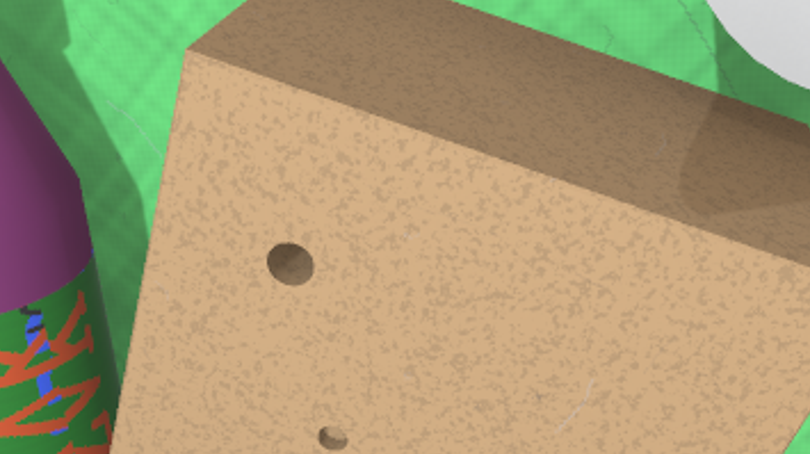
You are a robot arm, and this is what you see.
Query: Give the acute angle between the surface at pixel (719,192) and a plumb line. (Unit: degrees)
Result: About 0 degrees
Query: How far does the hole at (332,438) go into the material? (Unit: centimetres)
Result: About 0.3 centimetres
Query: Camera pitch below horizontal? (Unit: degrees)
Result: About 63 degrees
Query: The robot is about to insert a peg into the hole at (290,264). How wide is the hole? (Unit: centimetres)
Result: About 0.7 centimetres
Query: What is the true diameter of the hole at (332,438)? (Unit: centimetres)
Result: About 0.5 centimetres
